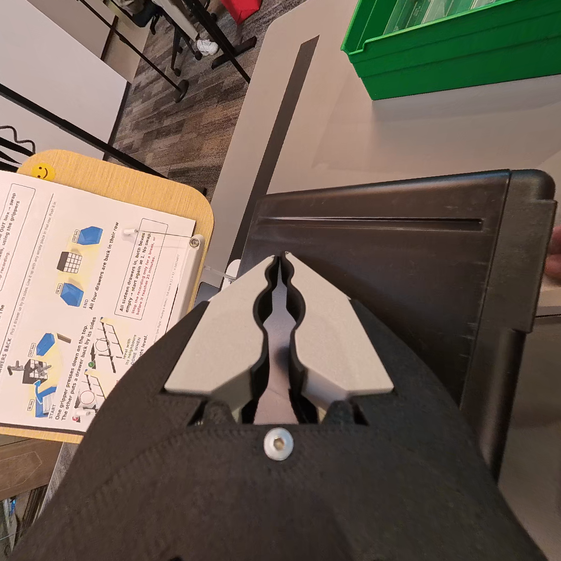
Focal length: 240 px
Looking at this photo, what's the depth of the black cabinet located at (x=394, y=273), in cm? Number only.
12
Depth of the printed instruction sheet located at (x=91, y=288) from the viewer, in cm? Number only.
29
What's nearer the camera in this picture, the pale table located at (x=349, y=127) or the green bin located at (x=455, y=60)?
green bin
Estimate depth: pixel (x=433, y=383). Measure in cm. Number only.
6
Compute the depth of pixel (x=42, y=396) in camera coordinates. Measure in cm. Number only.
27
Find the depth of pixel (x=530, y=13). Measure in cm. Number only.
22
